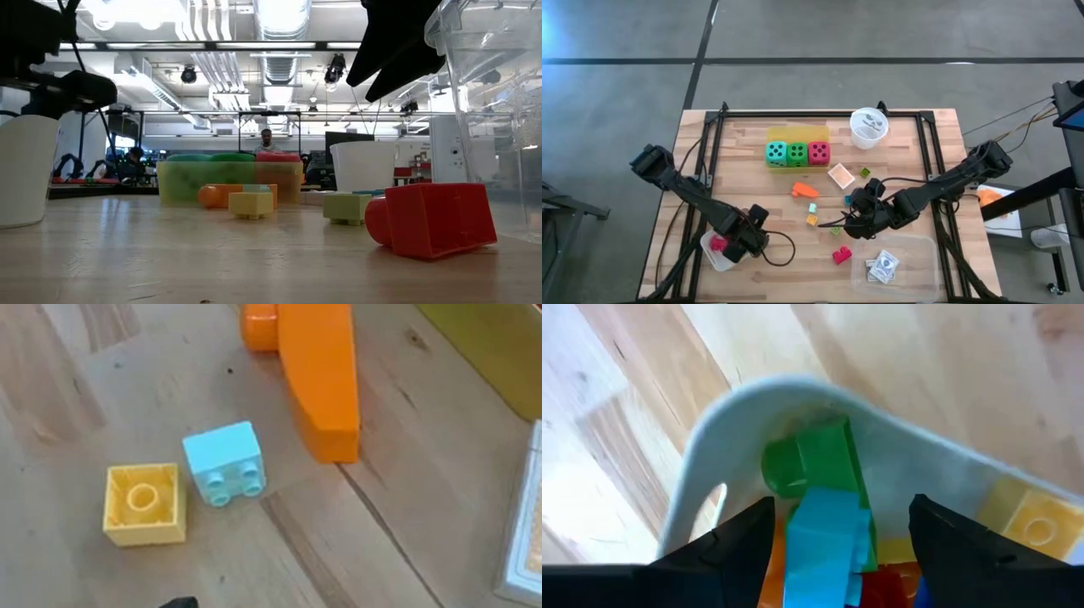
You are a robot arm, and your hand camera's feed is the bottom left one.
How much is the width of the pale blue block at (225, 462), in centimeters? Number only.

3.1

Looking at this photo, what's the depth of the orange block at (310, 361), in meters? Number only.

0.262

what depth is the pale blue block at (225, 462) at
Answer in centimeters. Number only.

23.8

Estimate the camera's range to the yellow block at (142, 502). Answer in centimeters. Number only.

24.6

